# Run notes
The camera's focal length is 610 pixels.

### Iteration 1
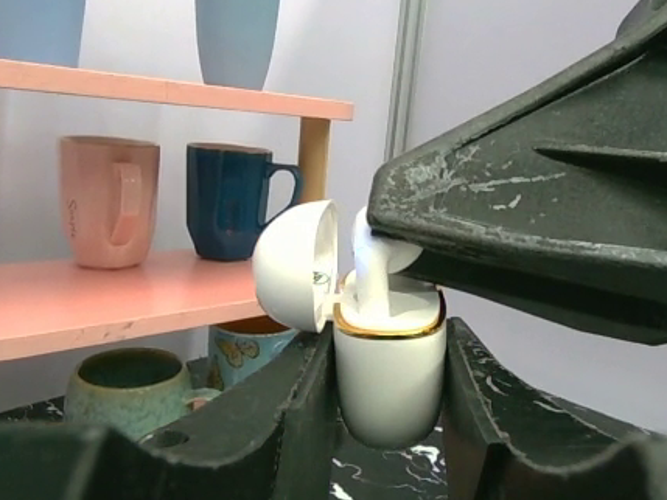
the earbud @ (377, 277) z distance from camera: 12 centimetres
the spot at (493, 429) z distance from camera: 8 centimetres
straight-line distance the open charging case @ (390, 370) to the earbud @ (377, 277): 2 centimetres

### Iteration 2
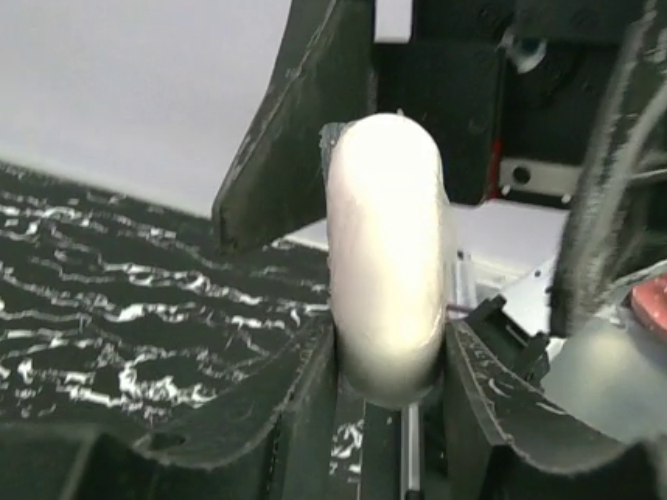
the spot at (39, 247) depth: 63 centimetres
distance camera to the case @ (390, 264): 12 centimetres
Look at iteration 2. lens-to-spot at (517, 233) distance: 81 centimetres
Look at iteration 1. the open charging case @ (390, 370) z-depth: 11 centimetres
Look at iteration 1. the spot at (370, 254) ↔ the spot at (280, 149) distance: 79 centimetres
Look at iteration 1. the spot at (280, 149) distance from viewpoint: 89 centimetres
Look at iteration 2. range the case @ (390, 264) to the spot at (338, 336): 2 centimetres
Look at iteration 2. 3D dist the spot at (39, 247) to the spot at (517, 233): 57 centimetres
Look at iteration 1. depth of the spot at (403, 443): 12 centimetres
